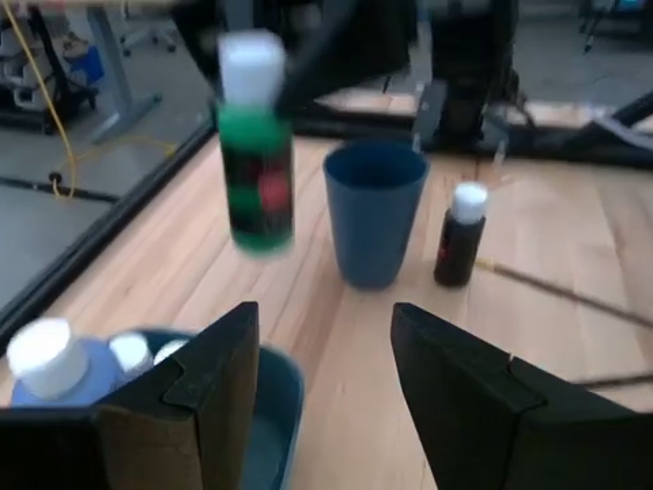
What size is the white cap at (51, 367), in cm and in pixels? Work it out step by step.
Real size ≈ 3.4 cm
Edges: (27, 326), (66, 392)
Apparent size = sqrt((66 - 27)^2 + (392 - 326)^2) = 77 px
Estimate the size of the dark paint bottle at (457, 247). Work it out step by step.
Real size ≈ 10.0 cm
Edges: (447, 287), (474, 182)
Apparent size = sqrt((474 - 447)^2 + (287 - 182)^2) = 108 px
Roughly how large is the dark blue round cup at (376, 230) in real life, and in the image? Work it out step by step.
Real size ≈ 13.5 cm
Edges: (376, 142), (376, 289)
Apparent size = 289 - 142 = 147 px
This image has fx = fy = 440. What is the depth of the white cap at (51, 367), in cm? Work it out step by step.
Depth = focal length * real size / apparent size = 440 * 3.4 / 77 = 19.4 cm
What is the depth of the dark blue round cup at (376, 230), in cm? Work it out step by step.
Depth = focal length * real size / apparent size = 440 * 13.5 / 147 = 40.4 cm
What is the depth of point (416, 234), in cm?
47.8
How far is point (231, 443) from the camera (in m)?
0.078
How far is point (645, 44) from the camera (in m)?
3.140
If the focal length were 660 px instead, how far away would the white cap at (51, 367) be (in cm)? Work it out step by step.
Depth = focal length * real size / apparent size = 660 * 3.4 / 77 = 29.1 cm
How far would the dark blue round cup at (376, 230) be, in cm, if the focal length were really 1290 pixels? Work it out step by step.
Depth = focal length * real size / apparent size = 1290 * 13.5 / 147 = 118.5 cm
